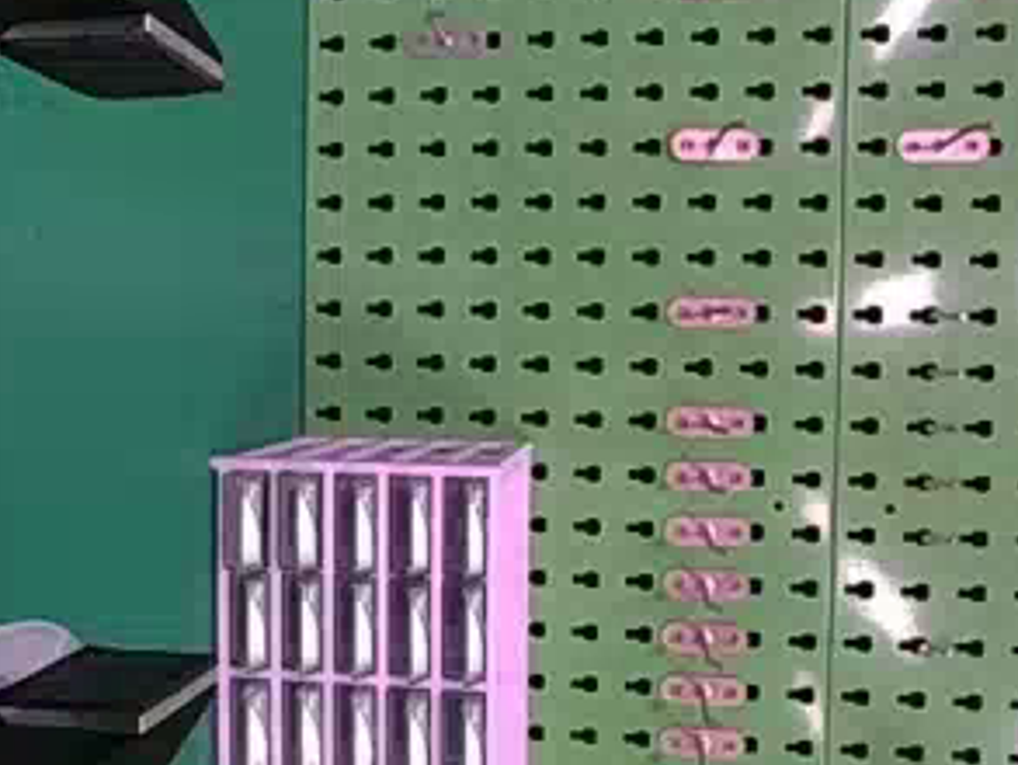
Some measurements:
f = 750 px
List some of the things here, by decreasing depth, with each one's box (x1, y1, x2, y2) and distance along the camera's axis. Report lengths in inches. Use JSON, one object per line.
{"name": "pink pegboard hook", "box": [660, 727, 747, 762], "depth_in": 27.6}
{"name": "pink pegboard hook", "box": [403, 10, 500, 59], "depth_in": 27.5}
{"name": "pink pegboard hook", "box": [660, 675, 747, 709], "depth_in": 27.5}
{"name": "pink pegboard hook", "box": [660, 619, 750, 668], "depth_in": 27.4}
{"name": "pink pegboard hook", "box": [664, 570, 750, 609], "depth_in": 27.3}
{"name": "pink pegboard hook", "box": [667, 407, 757, 438], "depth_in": 27.3}
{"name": "pink pegboard hook", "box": [667, 515, 750, 553], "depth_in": 27.3}
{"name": "pink pegboard hook", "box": [667, 462, 754, 494], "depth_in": 27.2}
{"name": "pink pegboard hook", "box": [667, 296, 761, 330], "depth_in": 27.0}
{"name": "pink pegboard hook", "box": [671, 122, 764, 167], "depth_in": 26.7}
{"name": "pink pegboard hook", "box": [896, 122, 997, 167], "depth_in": 26.1}

